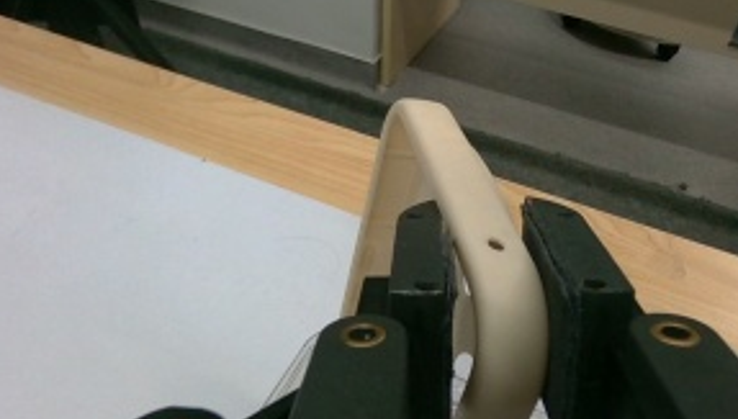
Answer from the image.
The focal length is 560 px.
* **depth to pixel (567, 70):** 1682 millimetres.
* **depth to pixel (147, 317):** 285 millimetres.
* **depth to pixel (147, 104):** 451 millimetres.
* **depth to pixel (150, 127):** 430 millimetres.
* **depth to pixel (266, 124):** 433 millimetres.
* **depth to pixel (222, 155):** 406 millimetres.
